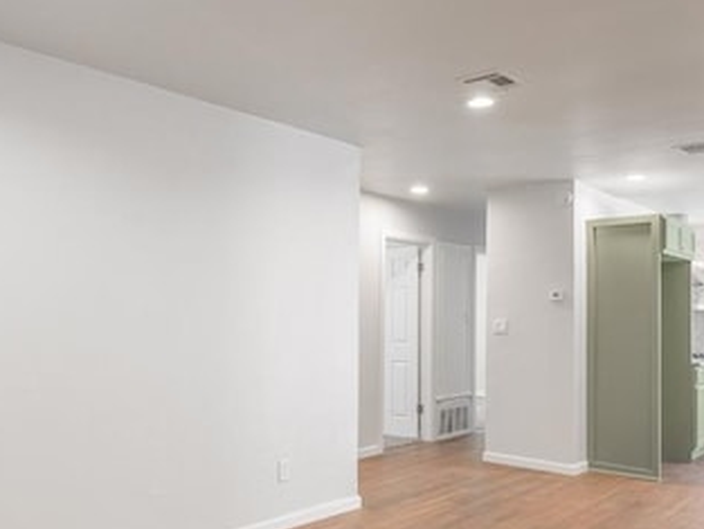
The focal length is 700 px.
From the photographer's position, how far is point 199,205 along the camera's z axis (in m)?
4.05

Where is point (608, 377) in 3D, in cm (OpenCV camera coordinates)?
(225, 100, 613)

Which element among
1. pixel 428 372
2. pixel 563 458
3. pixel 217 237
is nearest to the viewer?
pixel 217 237

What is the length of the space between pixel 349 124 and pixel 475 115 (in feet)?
2.64

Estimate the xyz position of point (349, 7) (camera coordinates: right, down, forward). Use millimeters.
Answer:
(-11, -1017, 2826)

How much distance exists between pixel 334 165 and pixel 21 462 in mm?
2749

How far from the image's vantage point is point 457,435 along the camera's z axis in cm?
786

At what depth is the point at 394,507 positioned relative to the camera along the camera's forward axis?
16.2 ft

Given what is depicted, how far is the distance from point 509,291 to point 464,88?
3.04 metres

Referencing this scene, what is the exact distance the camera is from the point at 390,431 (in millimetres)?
7766

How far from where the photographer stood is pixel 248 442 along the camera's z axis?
167 inches

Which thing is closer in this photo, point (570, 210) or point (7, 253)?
point (7, 253)

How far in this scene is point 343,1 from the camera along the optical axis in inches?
109

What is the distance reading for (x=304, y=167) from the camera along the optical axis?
4.70 metres

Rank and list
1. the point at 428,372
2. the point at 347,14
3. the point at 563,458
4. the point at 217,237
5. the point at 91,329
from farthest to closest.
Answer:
1. the point at 428,372
2. the point at 563,458
3. the point at 217,237
4. the point at 91,329
5. the point at 347,14

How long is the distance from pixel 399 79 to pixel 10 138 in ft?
6.26

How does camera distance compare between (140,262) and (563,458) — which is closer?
(140,262)

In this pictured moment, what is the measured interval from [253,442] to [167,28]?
2.45 meters

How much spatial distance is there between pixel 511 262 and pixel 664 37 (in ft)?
11.6

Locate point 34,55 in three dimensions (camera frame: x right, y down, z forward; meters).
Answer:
(-1.50, -0.99, 3.34)

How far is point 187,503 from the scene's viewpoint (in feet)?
12.7

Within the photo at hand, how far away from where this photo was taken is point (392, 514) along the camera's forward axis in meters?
4.76

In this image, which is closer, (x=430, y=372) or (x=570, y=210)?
(x=570, y=210)
